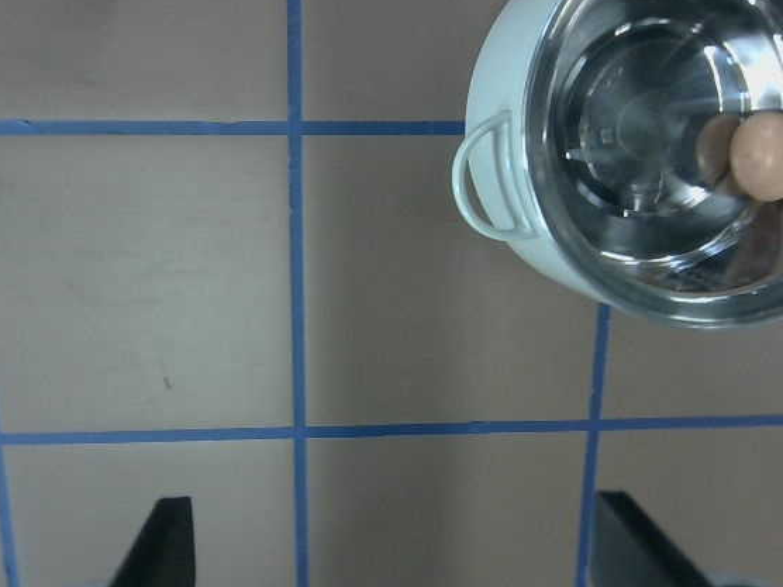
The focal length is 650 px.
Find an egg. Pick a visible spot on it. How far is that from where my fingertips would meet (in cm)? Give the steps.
Where the fingertips would meet: pixel (386, 509), depth ≈ 16.0 cm
Egg: pixel (756, 145), depth ≈ 42.8 cm
Forward = object depth - fingertip depth = 42.8 - 16.0 = 26.8 cm
Right of the fingertips ≈ 26.4 cm
Down from the fingertips ≈ -14.2 cm
Total distance = √(forward² + right² + down²) = √(26.8² + 26.4² + (-14.2)²) = 40.2 cm
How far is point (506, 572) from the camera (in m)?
0.555
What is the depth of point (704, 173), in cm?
44.7
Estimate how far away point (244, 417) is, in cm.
51.4
